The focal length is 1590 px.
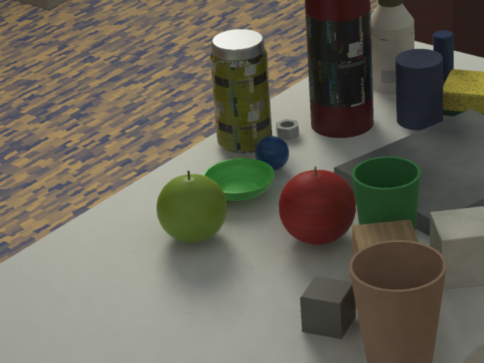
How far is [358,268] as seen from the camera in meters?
1.461

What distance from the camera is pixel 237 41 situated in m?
1.825

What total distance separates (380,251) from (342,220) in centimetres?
17.2

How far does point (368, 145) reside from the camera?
186.8 centimetres

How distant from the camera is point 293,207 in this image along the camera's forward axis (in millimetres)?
1642

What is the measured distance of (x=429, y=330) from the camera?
4.725 ft

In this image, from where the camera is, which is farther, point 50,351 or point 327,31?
point 327,31

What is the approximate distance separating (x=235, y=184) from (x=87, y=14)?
2741 millimetres

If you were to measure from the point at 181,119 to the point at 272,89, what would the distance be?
26.2cm

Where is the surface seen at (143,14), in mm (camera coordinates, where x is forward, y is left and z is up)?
(4436, 275, 465)

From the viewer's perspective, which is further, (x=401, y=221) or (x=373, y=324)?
(x=401, y=221)

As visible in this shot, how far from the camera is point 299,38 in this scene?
421.8 centimetres

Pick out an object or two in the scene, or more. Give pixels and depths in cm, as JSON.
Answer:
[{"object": "bowl", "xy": [241, 178], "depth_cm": 180.7}, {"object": "nut", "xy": [287, 129], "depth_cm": 188.8}]

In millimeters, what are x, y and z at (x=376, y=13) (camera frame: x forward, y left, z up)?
(1954, -166, 207)

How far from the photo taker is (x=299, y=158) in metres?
1.851

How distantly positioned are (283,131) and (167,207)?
27.3cm

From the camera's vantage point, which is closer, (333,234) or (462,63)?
(333,234)

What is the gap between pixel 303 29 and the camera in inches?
168.09
